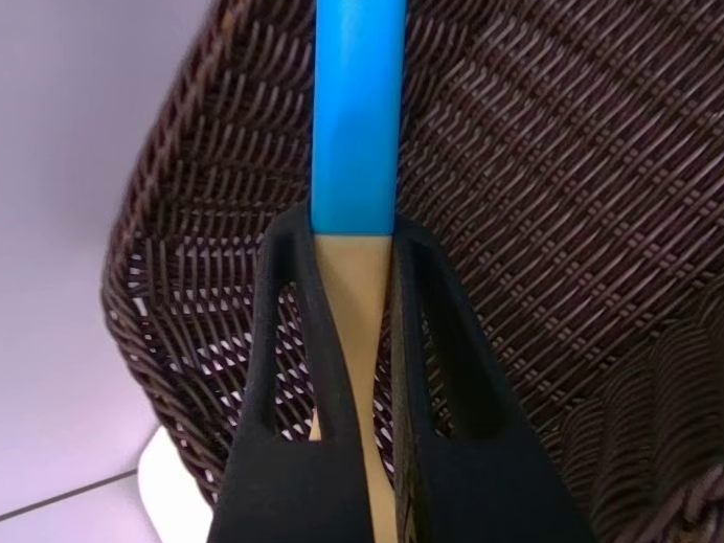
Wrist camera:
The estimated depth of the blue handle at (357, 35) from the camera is 11 cm.
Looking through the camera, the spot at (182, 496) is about 44 cm away.
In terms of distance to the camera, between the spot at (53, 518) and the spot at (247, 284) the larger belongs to the spot at (53, 518).
